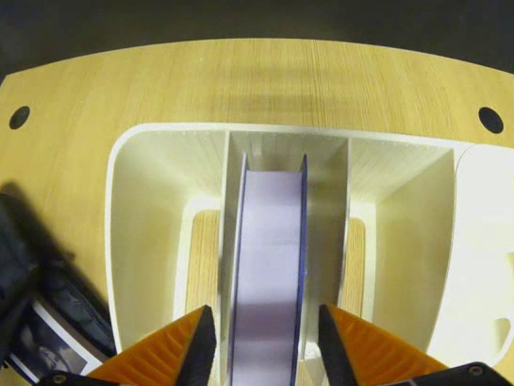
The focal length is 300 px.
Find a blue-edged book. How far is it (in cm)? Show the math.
Location: (265, 271)
Edge pixels: (232, 293), (302, 298)
Size in pixels = √((302 − 232)² + (298 − 293)²) = 70 px
Real size ≈ 3.0 cm
Depth = focal length × real size / size in pixels = 300 × 3.0 / 70 = 12.9 cm
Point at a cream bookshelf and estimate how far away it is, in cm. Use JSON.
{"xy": [142, 223], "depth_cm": 25.8}
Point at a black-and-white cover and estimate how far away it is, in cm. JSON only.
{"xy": [56, 350], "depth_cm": 27.8}
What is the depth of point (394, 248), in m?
0.286
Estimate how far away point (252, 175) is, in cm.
13.8
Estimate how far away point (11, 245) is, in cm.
30.1
